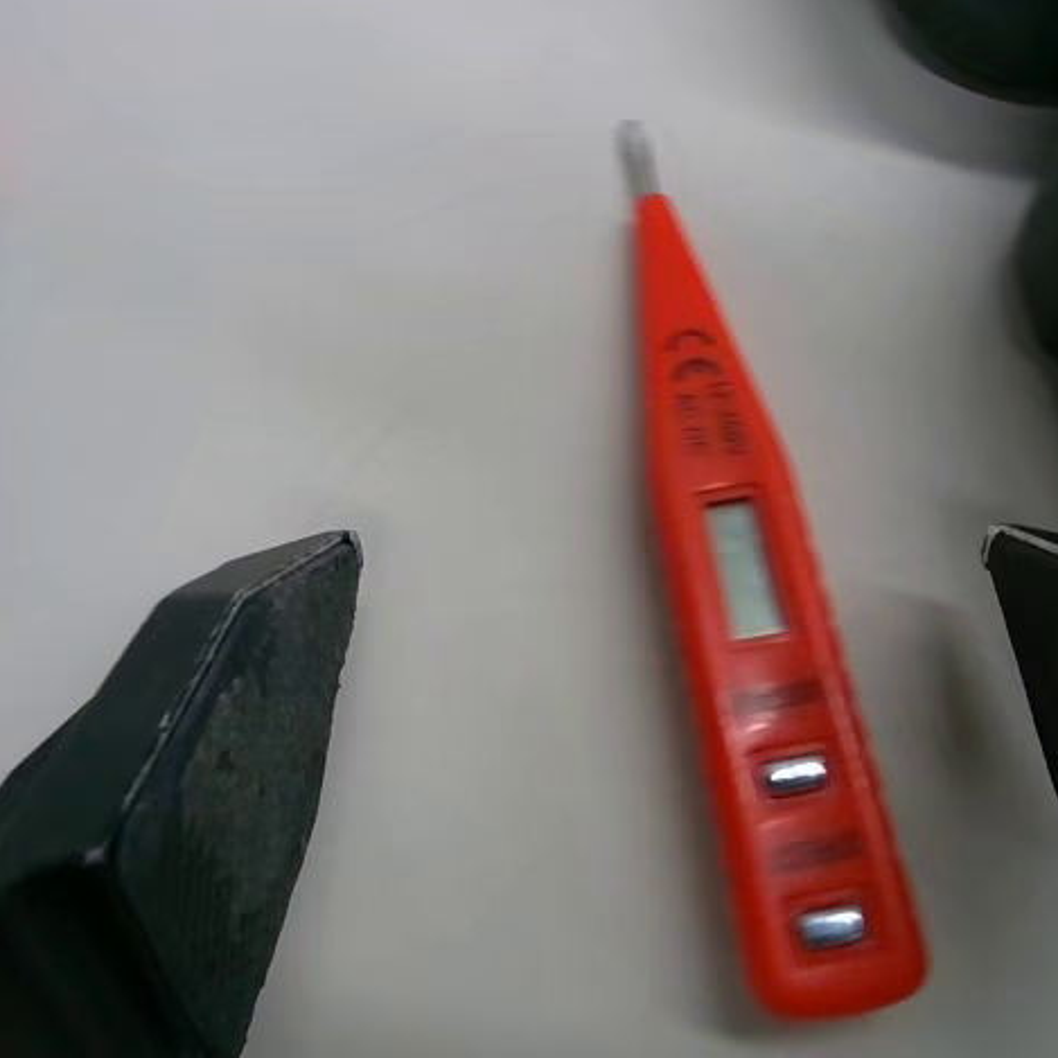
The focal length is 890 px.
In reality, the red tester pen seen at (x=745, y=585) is 1.7 cm wide.
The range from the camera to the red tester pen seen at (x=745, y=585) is 10.0 cm.
